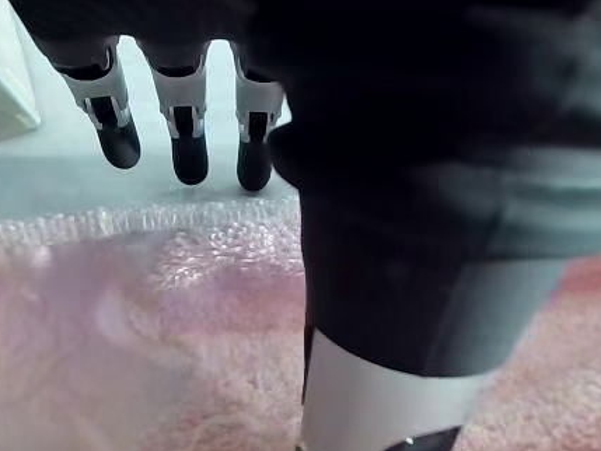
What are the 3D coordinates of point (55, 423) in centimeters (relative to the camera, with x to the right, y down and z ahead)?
(-7.2, 5.8, 11.8)

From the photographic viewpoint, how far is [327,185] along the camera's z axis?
0.185 feet

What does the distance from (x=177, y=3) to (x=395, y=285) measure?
5.9 centimetres

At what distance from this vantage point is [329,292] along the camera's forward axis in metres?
0.064

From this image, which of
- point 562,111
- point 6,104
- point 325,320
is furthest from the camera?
point 6,104

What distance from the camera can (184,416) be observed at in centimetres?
11.2

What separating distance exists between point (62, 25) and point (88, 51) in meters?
0.021

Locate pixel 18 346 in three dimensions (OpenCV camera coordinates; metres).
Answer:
(-0.094, 0.040, 0.134)

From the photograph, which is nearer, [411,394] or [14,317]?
[411,394]

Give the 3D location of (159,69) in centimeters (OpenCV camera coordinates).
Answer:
(-4.3, -4.7, 12.6)

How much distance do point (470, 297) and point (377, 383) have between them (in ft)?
0.066

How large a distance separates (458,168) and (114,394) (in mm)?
119

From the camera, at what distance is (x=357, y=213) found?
0.055m

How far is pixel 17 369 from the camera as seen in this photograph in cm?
13.0

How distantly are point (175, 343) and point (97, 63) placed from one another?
88 millimetres

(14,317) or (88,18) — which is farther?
(14,317)

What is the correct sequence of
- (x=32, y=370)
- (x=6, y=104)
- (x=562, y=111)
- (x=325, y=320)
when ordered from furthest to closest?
1. (x=6, y=104)
2. (x=32, y=370)
3. (x=325, y=320)
4. (x=562, y=111)

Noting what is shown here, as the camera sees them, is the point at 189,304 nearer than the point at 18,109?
Yes

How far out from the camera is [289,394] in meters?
0.112

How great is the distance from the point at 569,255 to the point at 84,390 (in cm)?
13.1

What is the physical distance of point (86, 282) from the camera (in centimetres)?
14.6

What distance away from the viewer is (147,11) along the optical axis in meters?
0.075

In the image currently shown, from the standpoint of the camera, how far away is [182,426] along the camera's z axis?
111 mm
